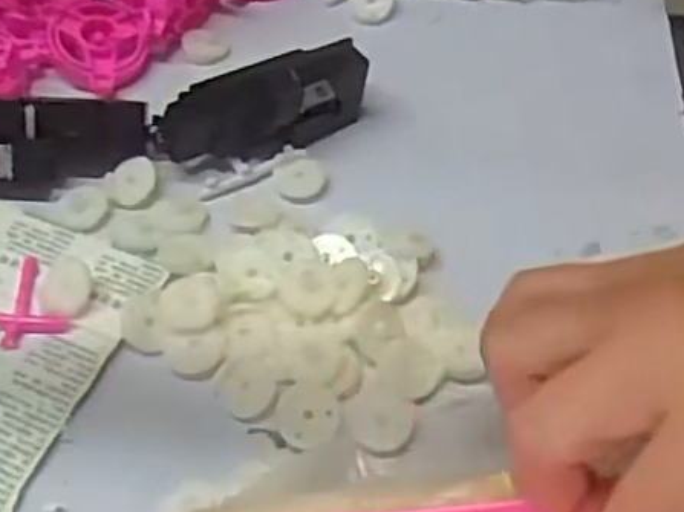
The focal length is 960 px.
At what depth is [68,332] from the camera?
1.195 feet

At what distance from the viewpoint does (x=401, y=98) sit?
0.464 meters

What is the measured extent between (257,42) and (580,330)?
278 millimetres

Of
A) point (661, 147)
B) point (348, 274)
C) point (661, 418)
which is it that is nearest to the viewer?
point (661, 418)

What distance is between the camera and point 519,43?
0.492m

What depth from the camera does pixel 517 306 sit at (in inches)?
11.05

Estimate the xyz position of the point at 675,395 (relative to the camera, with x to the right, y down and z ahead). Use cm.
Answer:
(8.3, 3.5, 24.8)

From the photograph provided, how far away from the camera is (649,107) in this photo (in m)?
0.465

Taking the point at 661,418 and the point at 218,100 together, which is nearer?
the point at 661,418

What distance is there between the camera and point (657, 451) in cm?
24.8

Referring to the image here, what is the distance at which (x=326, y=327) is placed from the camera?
0.367 meters

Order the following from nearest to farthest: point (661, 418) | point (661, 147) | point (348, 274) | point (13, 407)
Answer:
point (661, 418) → point (13, 407) → point (348, 274) → point (661, 147)

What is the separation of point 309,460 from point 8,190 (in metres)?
0.182

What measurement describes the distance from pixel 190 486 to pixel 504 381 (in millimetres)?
128

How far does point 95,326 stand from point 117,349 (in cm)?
1.3

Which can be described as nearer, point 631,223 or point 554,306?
point 554,306

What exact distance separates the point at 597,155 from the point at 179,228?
191 millimetres

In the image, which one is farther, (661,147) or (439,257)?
(661,147)

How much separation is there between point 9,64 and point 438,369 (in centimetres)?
25.1

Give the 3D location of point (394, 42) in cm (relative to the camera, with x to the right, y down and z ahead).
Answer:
(2.6, -10.9, 49.1)

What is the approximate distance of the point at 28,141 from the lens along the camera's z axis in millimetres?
404

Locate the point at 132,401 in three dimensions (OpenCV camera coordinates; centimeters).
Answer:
(-7.8, 5.4, 35.2)

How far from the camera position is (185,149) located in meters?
0.410
